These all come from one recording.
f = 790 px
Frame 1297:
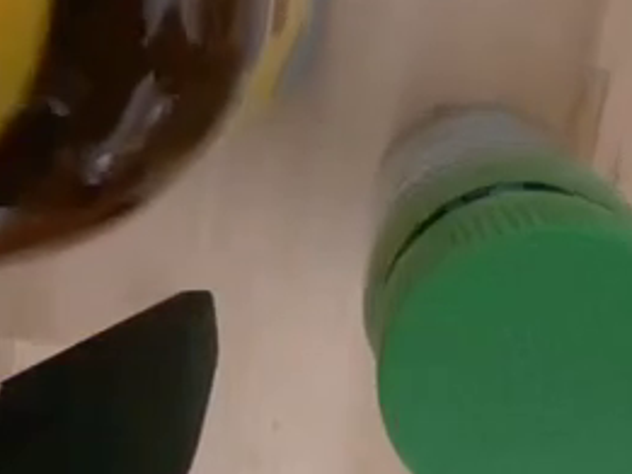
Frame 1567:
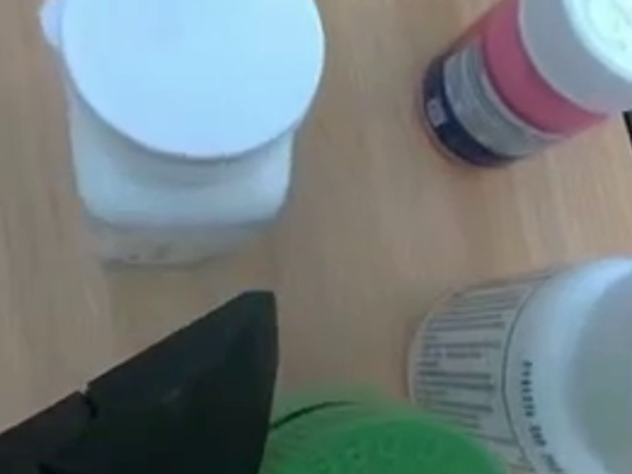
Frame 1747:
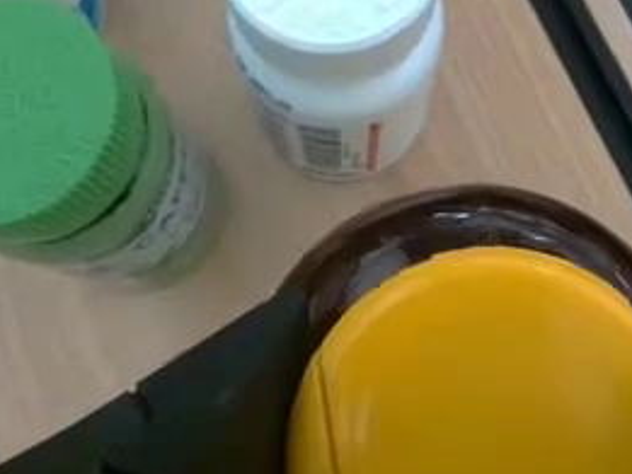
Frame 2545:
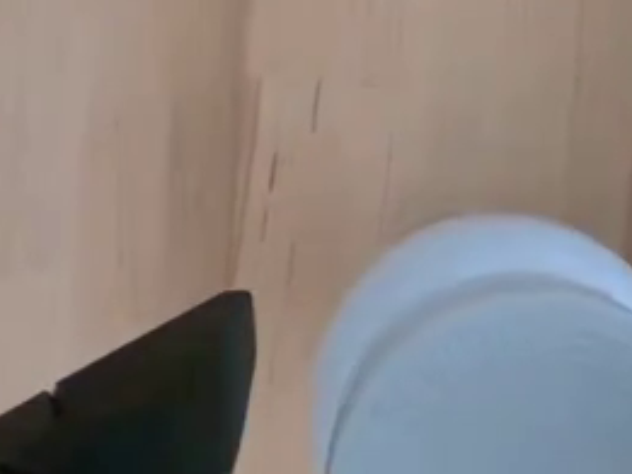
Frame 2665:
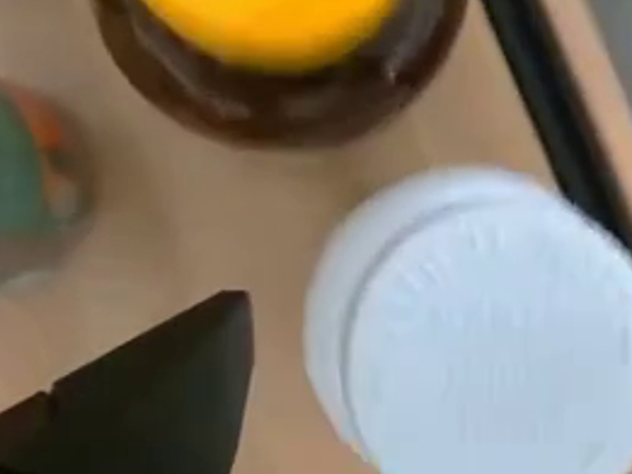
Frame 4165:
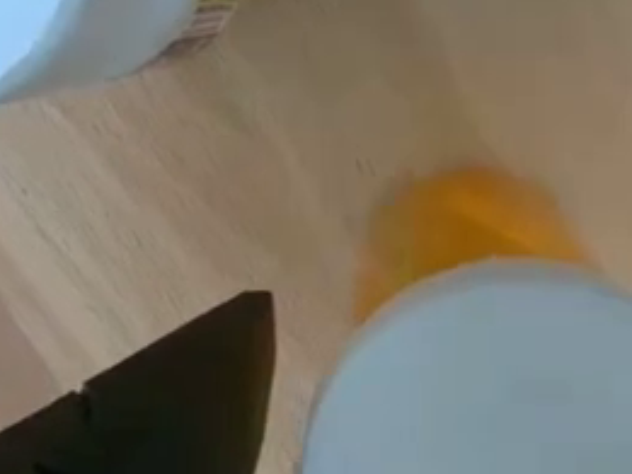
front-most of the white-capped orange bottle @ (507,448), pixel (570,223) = the white-capped orange bottle @ (507,448)
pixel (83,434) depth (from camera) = 6.9 cm
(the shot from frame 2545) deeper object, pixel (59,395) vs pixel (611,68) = pixel (611,68)
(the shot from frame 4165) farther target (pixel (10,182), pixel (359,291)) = pixel (10,182)
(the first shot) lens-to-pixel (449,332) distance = 9.5 cm
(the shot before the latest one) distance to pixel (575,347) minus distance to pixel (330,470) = -13.4 cm
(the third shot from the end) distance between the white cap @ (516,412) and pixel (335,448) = 2.0 cm
